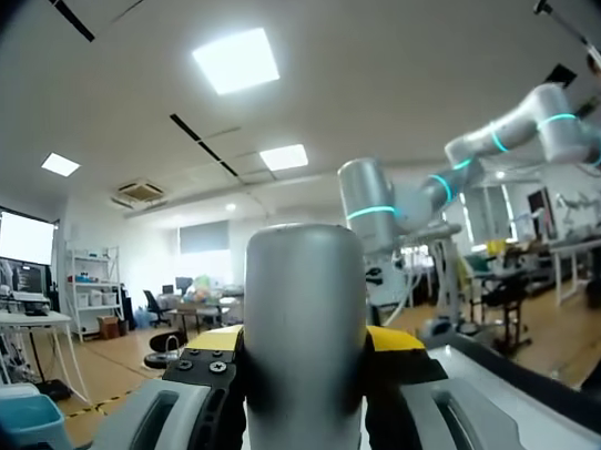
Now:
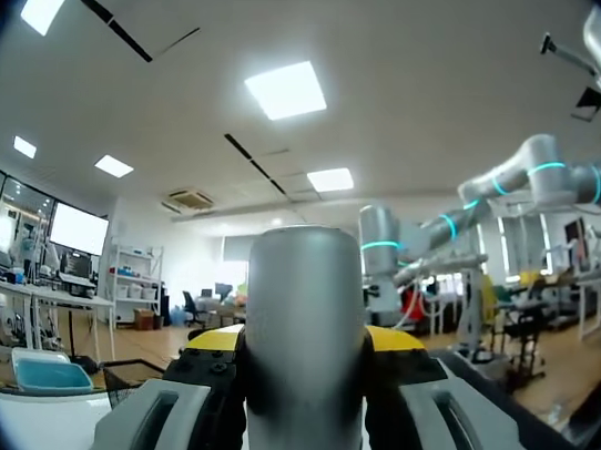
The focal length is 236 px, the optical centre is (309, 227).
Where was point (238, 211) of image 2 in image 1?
[191, 199]
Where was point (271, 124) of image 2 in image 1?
[220, 101]
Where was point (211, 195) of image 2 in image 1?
[161, 185]
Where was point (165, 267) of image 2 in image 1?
[123, 268]
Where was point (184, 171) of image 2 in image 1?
[131, 161]
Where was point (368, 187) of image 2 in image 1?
[323, 163]
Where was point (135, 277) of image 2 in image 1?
[94, 283]
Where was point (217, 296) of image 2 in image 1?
[179, 291]
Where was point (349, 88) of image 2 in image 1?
[305, 56]
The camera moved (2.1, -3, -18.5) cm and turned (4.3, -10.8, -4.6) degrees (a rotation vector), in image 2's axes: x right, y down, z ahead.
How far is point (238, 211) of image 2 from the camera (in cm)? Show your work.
Same point in image 1: (191, 199)
Lens distortion: too large to triangulate
Estimated depth ≈ 462.6 cm
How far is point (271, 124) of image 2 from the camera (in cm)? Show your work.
Same point in image 1: (220, 101)
Lens distortion: too large to triangulate
Estimated depth ≈ 233.3 cm
